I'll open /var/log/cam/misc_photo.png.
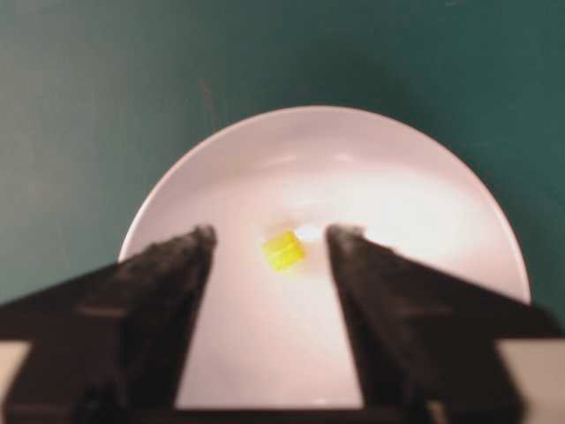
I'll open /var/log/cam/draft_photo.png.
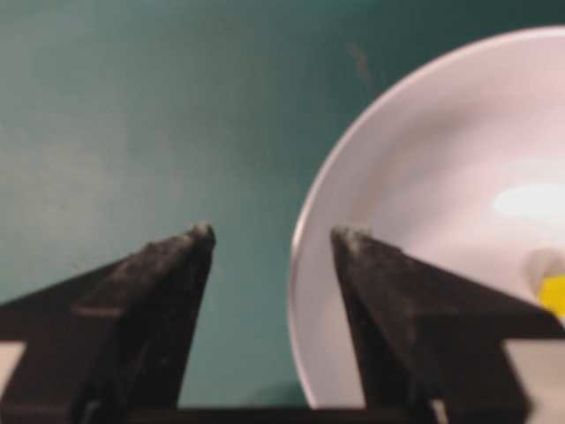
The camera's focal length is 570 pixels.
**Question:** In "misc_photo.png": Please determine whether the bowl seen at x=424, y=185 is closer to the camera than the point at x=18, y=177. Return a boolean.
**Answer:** true

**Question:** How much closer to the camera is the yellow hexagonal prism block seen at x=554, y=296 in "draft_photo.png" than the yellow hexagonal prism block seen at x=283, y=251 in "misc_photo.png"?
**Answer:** 5.4 cm

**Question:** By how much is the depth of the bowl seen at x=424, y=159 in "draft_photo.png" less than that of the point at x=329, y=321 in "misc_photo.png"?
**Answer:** 5.1 cm

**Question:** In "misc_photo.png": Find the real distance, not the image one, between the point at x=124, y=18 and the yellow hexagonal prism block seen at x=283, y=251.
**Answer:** 13.8 cm

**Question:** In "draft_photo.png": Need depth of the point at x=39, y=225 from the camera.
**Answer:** 26.8 cm

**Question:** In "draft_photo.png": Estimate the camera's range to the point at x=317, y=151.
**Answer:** 24.4 cm

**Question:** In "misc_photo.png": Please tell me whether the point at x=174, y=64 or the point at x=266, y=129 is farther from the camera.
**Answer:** the point at x=174, y=64

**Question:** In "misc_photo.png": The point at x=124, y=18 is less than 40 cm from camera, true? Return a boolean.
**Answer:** true

